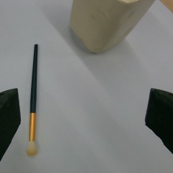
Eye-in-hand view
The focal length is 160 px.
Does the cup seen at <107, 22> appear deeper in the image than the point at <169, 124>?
yes

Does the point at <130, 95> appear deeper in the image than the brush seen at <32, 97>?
yes

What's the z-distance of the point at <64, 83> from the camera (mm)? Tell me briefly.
Seen from the camera, the point at <64, 83> lies at a depth of 230 mm.

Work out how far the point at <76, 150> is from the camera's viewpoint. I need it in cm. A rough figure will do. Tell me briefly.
Measured from the camera, the point at <76, 150> is 20 cm away.

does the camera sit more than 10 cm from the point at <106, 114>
yes

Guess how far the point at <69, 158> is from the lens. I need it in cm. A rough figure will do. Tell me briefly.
The camera is separated from the point at <69, 158> by 20 cm.

